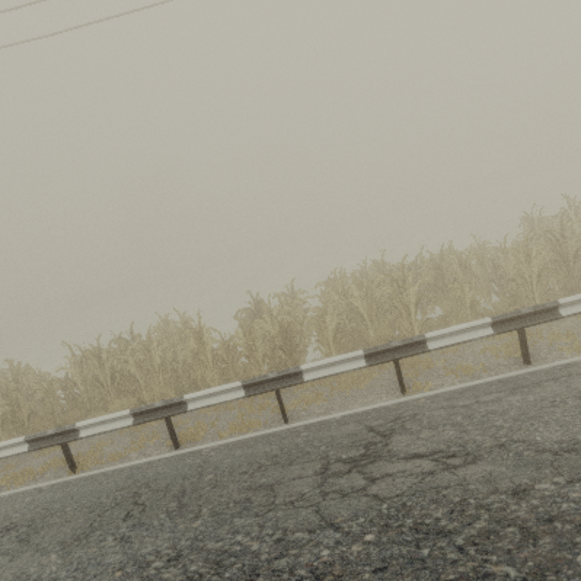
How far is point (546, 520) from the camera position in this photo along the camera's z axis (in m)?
4.04

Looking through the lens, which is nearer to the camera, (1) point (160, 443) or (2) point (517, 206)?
(1) point (160, 443)

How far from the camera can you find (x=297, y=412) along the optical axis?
830cm

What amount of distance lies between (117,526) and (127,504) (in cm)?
52

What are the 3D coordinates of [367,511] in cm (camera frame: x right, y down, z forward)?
(77, 227, 470)

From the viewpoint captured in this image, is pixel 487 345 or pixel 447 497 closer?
pixel 447 497

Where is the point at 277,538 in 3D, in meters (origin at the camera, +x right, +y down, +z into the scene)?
(-0.15, 2.54, 4.62)

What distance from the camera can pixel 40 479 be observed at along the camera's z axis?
8.17 metres

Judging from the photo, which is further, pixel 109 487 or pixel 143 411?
pixel 143 411

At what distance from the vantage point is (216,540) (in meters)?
4.80

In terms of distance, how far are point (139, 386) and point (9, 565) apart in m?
5.78

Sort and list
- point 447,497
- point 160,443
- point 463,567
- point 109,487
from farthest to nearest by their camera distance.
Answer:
point 160,443
point 109,487
point 447,497
point 463,567

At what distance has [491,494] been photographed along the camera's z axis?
454 centimetres

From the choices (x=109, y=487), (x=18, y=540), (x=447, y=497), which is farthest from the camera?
(x=109, y=487)

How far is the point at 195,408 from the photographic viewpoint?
7589 millimetres

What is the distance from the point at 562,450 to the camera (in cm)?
497

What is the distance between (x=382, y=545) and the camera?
13.7 ft

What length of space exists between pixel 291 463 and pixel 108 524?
8.19 ft

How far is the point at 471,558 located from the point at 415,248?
26.8 m
